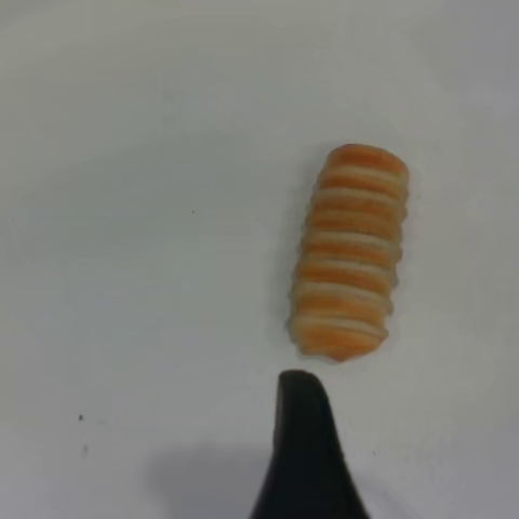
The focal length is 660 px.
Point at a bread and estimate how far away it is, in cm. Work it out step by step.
Position in the image: (350, 250)
Edges: (331, 359), (367, 146)
Span in the image = √((367 − 331)² + (359 − 146)²) = 216 px
Physical span ≈ 14.7 cm
Depth = focal length × physical span ÷ span in the image = 660 × 14.7 ÷ 216 = 44.9 cm
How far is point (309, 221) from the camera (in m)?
0.452
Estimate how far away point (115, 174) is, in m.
0.505
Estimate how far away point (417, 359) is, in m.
0.437
